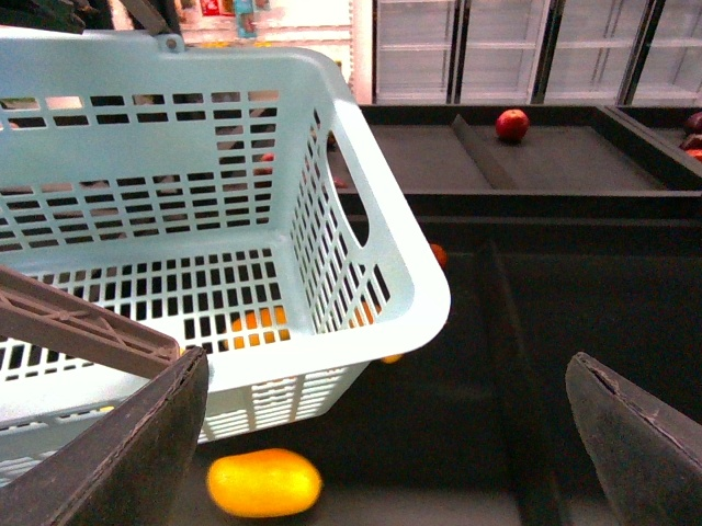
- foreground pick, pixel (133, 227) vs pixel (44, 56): pixel (44, 56)
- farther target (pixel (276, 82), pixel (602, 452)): pixel (276, 82)
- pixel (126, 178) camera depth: 38.8 centimetres
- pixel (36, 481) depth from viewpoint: 6.2 centimetres
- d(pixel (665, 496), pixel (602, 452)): 1.5 centimetres
